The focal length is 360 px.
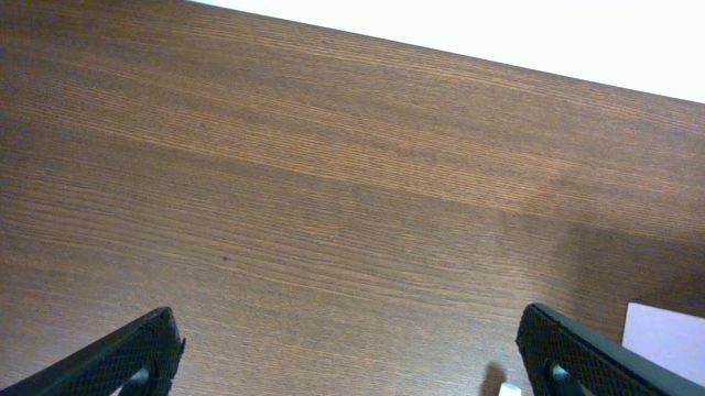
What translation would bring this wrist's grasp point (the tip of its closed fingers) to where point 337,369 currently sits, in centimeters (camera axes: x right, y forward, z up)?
(-1.4, 22.9, -12.1)

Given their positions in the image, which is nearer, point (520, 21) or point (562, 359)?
point (562, 359)

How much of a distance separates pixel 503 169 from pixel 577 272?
12.1cm

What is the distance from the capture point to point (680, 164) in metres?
0.36

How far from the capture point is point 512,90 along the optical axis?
36.4cm

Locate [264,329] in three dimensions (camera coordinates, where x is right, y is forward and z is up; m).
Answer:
(-0.081, 0.325, -0.119)

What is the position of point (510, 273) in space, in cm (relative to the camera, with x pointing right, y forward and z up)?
(15.0, 34.2, -7.2)

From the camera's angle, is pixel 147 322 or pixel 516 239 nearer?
pixel 147 322

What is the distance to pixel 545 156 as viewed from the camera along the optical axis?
1.169 feet

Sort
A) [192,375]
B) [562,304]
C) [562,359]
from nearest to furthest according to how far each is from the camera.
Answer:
1. [562,359]
2. [192,375]
3. [562,304]

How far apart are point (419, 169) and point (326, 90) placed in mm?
120

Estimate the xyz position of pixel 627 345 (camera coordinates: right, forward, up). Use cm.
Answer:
(25.8, 33.4, -13.9)

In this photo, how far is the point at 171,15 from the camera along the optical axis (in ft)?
1.17

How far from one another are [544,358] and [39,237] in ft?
1.35

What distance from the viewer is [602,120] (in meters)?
0.36

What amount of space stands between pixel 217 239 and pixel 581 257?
34.9cm

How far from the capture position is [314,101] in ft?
1.16

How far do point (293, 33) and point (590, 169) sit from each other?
0.33 meters

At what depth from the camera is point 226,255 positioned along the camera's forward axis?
1.086ft

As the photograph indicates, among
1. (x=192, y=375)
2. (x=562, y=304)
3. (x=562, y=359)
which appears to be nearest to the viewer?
(x=562, y=359)

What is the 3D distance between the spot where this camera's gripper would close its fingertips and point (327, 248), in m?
0.24

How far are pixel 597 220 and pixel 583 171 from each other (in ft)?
0.17

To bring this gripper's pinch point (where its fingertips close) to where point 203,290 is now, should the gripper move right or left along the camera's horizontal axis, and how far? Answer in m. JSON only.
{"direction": "left", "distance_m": 0.137}

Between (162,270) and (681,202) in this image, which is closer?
(162,270)

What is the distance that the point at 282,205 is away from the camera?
339 millimetres

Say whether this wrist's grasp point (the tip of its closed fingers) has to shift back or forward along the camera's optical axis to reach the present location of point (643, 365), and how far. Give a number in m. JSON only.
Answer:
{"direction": "back", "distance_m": 0.033}

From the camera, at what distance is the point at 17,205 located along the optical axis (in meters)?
0.33
